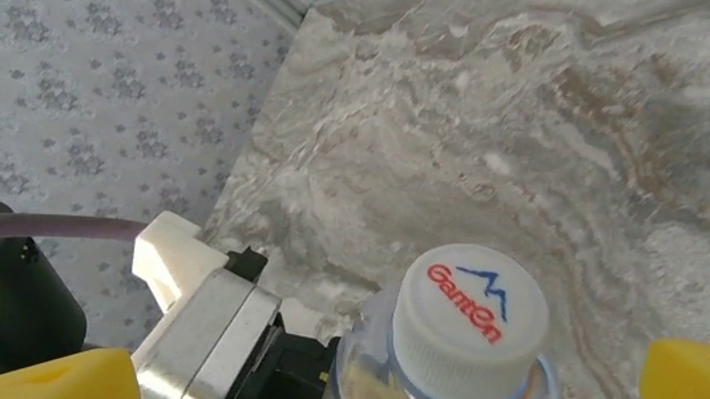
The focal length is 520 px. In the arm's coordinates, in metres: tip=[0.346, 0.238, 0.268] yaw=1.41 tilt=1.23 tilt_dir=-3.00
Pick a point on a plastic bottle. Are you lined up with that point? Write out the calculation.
Plastic bottle: at (442, 398)
Going straight down, the gripper lands at: (441, 388)
Error right in the image ≈ -0.003 m
Error up in the image ≈ 0.000 m
Image right, in the arm's axes = (cos(yaw), sin(yaw)) = (cos(1.41), sin(1.41)) = (0.160, 0.987)
Image up, in the arm's axes = (-sin(yaw), cos(yaw)) = (-0.987, 0.160)
Move = error right × image right + error up × image up = -0.003 × (0.160, 0.987) + 0.000 × (-0.987, 0.160) = (0.000, -0.003) m
Target = tip + move = (0.346, 0.238) + (0.000, -0.003) = (0.346, 0.235) m
Distance to move = √(0.000² + (-0.003)²) = 0.003 m
Lined up (within 0.02 m)? 0.003 < 0.02, so yes
